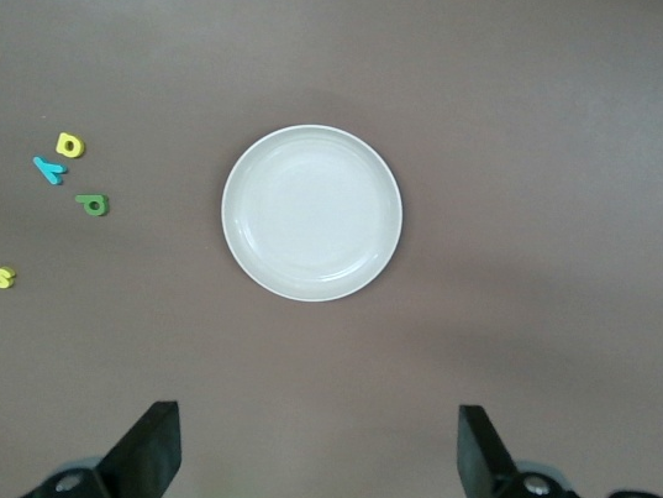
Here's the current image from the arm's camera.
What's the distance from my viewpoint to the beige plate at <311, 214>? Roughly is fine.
55 cm
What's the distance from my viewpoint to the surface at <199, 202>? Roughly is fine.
56 cm
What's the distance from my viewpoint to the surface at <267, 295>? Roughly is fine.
58 cm
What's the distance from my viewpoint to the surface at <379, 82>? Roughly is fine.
51 cm
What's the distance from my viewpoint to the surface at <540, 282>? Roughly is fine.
56 cm
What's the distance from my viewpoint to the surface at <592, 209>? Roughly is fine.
53 cm
